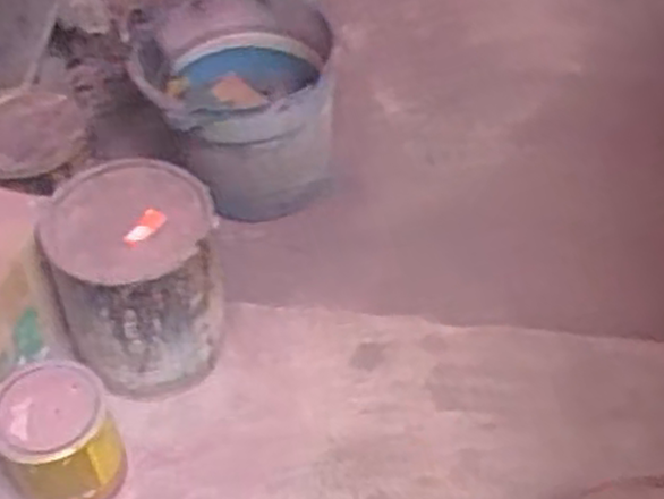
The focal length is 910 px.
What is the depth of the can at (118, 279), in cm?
91.6
